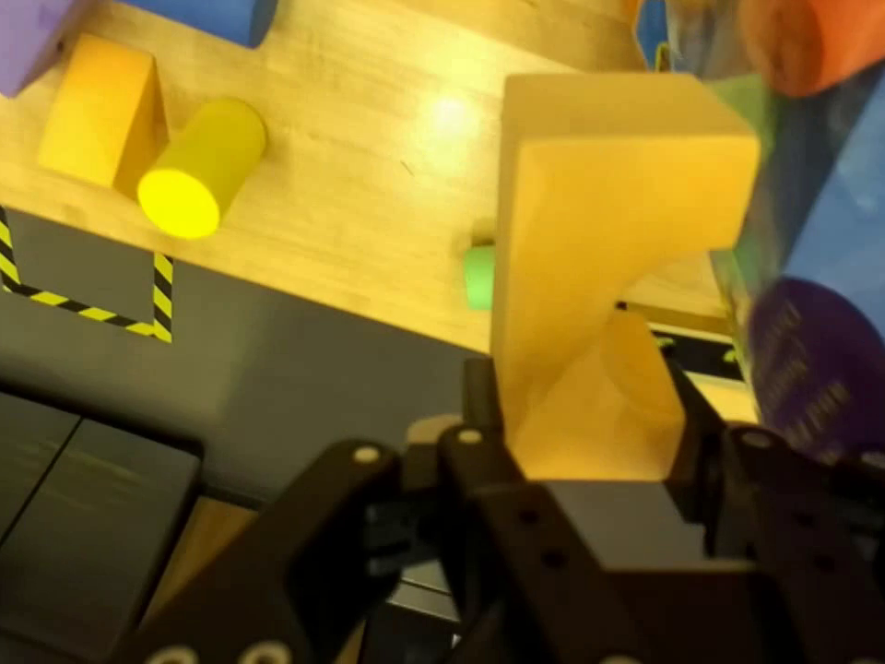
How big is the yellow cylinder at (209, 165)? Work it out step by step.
Real size ~ 7.9 cm
Opposite edges: (160, 227), (253, 110)
Size in pixels = sqrt((253 - 160)**2 + (227 - 110)**2) = 149 px
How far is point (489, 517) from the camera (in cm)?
9.5
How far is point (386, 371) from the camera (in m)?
1.783
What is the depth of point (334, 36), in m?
0.325
